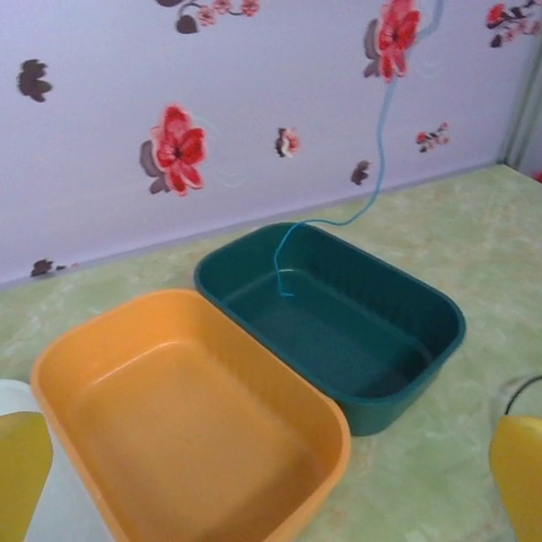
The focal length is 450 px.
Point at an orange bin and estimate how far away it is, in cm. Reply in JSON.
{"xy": [194, 437], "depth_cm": 36.9}
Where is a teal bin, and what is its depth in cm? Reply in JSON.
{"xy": [363, 328], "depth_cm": 46.2}
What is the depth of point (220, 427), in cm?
37.6
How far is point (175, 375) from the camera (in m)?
0.42
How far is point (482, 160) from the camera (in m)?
0.80
